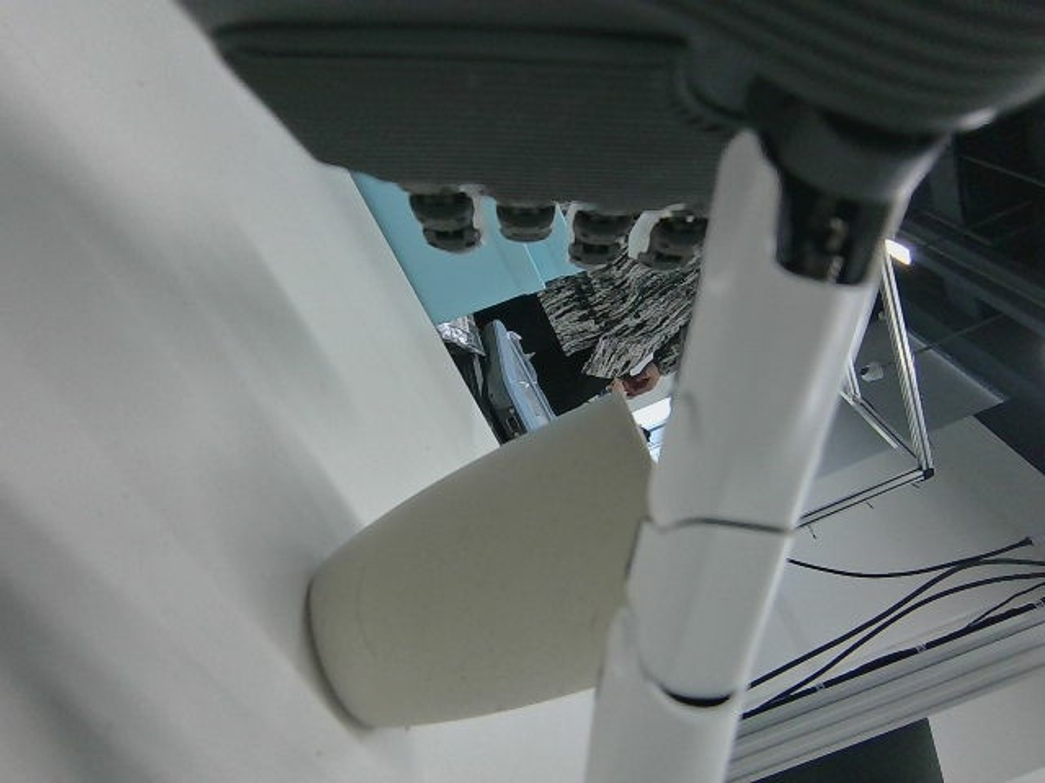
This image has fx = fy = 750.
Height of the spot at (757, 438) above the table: 118 millimetres
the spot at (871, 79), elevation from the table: 135 millimetres
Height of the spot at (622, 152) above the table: 118 millimetres
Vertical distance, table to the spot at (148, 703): 0 millimetres
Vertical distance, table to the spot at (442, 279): 21 millimetres
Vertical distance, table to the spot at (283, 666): 0 millimetres
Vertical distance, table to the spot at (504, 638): 55 millimetres
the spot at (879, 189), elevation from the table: 136 millimetres
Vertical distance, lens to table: 107 millimetres
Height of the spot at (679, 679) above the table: 100 millimetres
